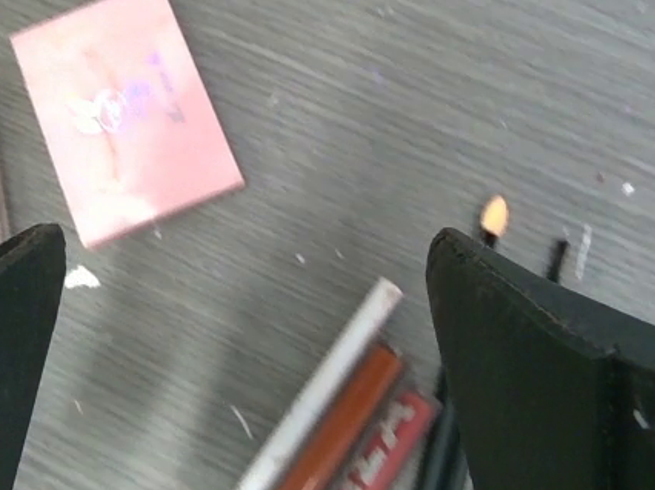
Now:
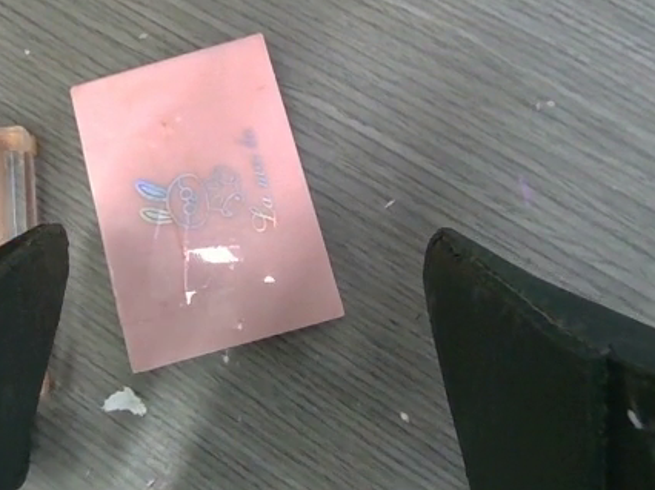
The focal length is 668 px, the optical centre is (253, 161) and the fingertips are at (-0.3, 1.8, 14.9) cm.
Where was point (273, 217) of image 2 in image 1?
[180, 117]
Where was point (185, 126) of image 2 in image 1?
[104, 55]
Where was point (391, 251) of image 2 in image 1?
[279, 135]
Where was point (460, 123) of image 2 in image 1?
[322, 33]
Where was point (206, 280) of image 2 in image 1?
[133, 168]
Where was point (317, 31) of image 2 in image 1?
out of view
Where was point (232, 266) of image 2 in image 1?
[153, 156]
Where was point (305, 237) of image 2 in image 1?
[207, 129]
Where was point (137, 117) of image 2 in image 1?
[65, 52]
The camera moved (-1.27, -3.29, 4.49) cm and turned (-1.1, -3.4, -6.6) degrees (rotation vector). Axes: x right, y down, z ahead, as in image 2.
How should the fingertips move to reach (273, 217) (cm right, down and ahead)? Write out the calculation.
Same point in image 1: (180, 117)
Lens distortion: small
Corrected for the turn = (180, 117) rotated by (1.1, 3.4, 6.6) degrees = (226, 99)
Disparity in y = 99 − 217 = -118 px
Pixels from centre = 99 − 161 = -62 px
Depth = (focal length × move down − pixels from centre × move ahead) / disparity = (668 × (-3.29) − (-62) × 4.49) / (-118) = (-2197.72 − (-278.38)) / (-118) = -1919.34 / (-118) = 16.3 cm
Right of the camera = (x − centre x) × depth / focal length = (273 − 253) × 16.3 / 668 = 0.5 cm
Down from the camera = (y − centre y) × depth / focal length = (217 − 161) × 16.3 / 668 = 1.4 cm
Offset = (right, down, depth) − fingertips = (0.5, 1.4, 16.3) − (-0.3, 1.8, 14.9) = (0.8, -0.4, 1.4) cm
Between the fingers? maybe
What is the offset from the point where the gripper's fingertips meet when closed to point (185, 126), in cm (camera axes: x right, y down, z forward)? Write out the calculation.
Same point in image 1: (104, 55)
Lens distortion: small
Corrected for the turn = (104, 55) rotated by (1.1, 3.4, 6.6) degrees = (158, 29)
Disparity in y = 29 − 126 = -97 px
Pixels from centre = 29 − 161 = -132 px
Depth = (focal length × move down − pixels from centre × move ahead) / disparity = (668 × (-3.29) − (-132) × 4.49) / (-97) = (-2197.72 − (-592.68)) / (-97) = -1605.04 / (-97) = 16.5 cm
Right of the camera = (x − centre x) × depth / focal length = (185 − 253) × 16.5 / 668 = -1.7 cm
Down from the camera = (y − centre y) × depth / focal length = (126 − 161) × 16.5 / 668 = -0.9 cm
Offset = (right, down, depth) − fingertips = (-1.7, -0.9, 16.5) − (-0.3, 1.8, 14.9) = (-1.4, -2.7, 1.6) cm
Between the fingers? no
